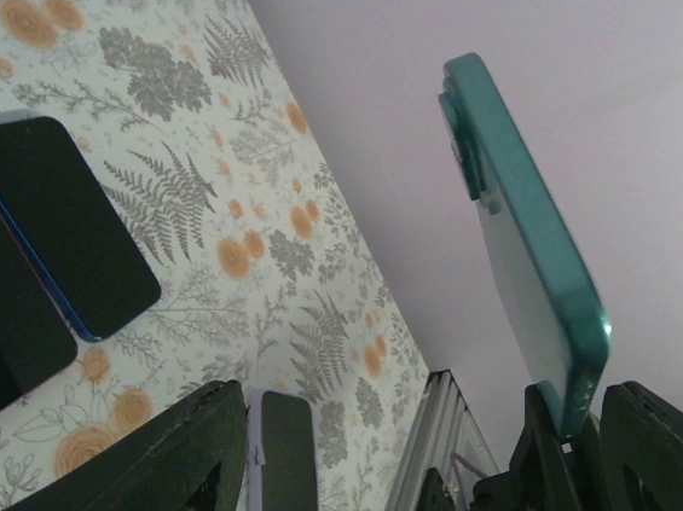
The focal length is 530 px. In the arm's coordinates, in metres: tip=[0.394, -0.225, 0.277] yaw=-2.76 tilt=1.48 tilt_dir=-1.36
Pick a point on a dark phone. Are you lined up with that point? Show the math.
Dark phone: at (30, 166)
Where the gripper would land, going straight down: (425, 408)
Error right in the image ≈ -0.049 m
Error up in the image ≈ 0.224 m
Image right, in the arm's axes = (cos(yaw), sin(yaw)) = (cos(-2.76), sin(-2.76)) = (-0.928, -0.372)
Image up, in the arm's axes = (-sin(yaw), cos(yaw)) = (0.372, -0.928)
Move = error right * image right + error up * image up = -0.049 * (-0.928, -0.372) + 0.224 * (0.372, -0.928) = (0.129, -0.190) m
Goal = tip + move = (0.394, -0.225) + (0.129, -0.190) = (0.523, -0.415) m
Distance to move = sqrt(0.129^2 + (-0.190)^2) = 0.230 m
Lined up (within 0.02 m)? 0.230 >= 0.02, so no
